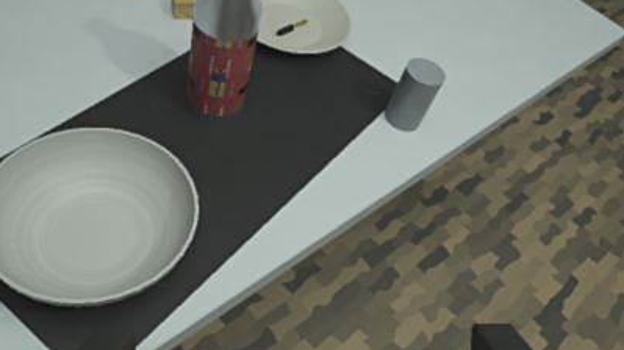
Question: The spot at (288, 292) or the bowl near (85, 216), farther from camera?
Answer: the spot at (288, 292)

Question: The bottle near (224, 36) or the plate near (296, 8), farther from camera?
Answer: the plate

Question: The cube near (182, 5) or the spot at (50, 203), farther from camera?
Answer: the cube near (182, 5)

Question: The spot at (382, 67) or the cylinder near (415, 94), farther from camera?
Answer: the spot at (382, 67)

Question: The spot at (516, 325) or the spot at (573, 166), farther from camera?
Answer: the spot at (573, 166)

Question: The spot at (366, 189) or the spot at (546, 124), farther from camera?
Answer: the spot at (546, 124)

Question: In the actual world, the bowl near (85, 216) is how far from the cylinder near (415, 94)? (Unit: centimeters)
Answer: around 37.2 cm

